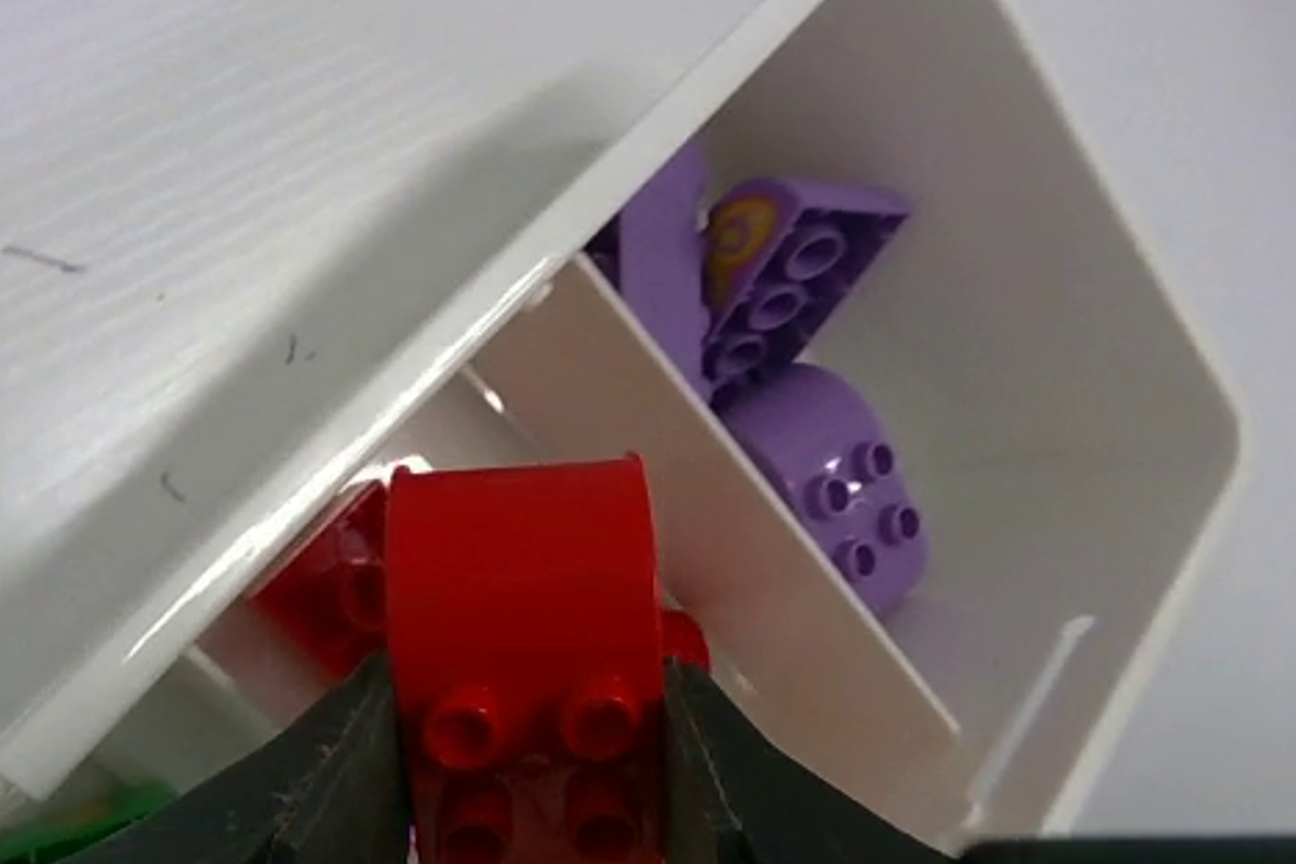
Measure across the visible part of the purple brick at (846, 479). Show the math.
Physical size ≈ 5.8 cm
Edge pixels: (770, 382), (921, 573)
Size in the image = √((921 − 770)² + (573 − 382)²) = 243 px
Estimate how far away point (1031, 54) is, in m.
0.195
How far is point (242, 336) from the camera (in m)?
0.216
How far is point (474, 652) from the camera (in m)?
0.133
